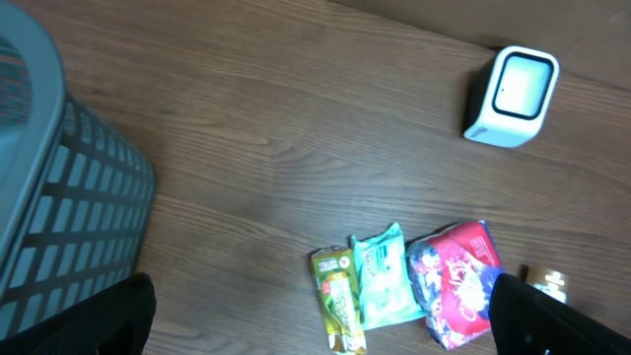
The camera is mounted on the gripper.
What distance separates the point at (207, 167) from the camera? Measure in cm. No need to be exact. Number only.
47
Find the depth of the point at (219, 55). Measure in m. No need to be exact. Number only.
0.50
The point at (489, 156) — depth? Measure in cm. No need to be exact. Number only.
50
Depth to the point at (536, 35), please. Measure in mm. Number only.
481
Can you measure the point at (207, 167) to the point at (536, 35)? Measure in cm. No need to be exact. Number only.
53
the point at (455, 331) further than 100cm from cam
no
